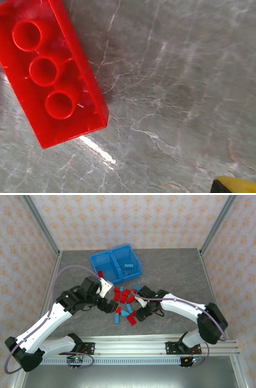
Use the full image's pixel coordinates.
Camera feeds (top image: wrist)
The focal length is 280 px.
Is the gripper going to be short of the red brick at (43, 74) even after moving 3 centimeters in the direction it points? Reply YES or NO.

YES

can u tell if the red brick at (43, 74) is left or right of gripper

Left

